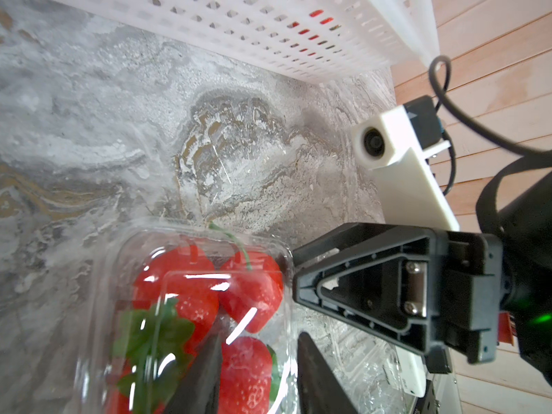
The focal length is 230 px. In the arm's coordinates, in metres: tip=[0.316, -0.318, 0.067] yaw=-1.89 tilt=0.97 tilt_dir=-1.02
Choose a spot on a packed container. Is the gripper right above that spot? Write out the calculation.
Packed container: pixel (185, 283)
Spot straight below the gripper: (224, 331)
Offset right in the image ≈ -0.022 m
Offset up in the image ≈ 0.022 m
Image right, in the arm's axes = (cos(yaw), sin(yaw)) = (cos(-1.89), sin(-1.89)) = (-0.314, -0.949)
Image up, in the arm's axes = (-sin(yaw), cos(yaw)) = (0.949, -0.314)
Move = offset right × image right + offset up × image up = -0.022 × (-0.314, -0.949) + 0.022 × (0.949, -0.314) = (0.028, 0.014) m
New position = tip + move = (0.316, -0.318) + (0.028, 0.014) = (0.344, -0.304) m
Length of the move = √(0.028² + 0.014²) = 0.031 m
Lined up (within 0.02 m)? 0.031 ≥ 0.02, so no
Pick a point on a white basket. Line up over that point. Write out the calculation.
White basket: pixel (316, 40)
Spot straight below the gripper: (224, 331)
Offset right in the image ≈ 0.039 m
Offset up in the image ≈ 0.157 m
Image right, in the arm's axes = (cos(yaw), sin(yaw)) = (cos(-1.89), sin(-1.89)) = (-0.314, -0.949)
Image up, in the arm's axes = (-sin(yaw), cos(yaw)) = (0.949, -0.314)
Move = offset right × image right + offset up × image up = 0.039 × (-0.314, -0.949) + 0.157 × (0.949, -0.314) = (0.137, -0.086) m
New position = tip + move = (0.316, -0.318) + (0.137, -0.086) = (0.453, -0.404) m
Length of the move = √(0.137² + (-0.086)²) = 0.162 m
Lined up to begin with (within 0.02 m)? 0.162 ≥ 0.02, so no
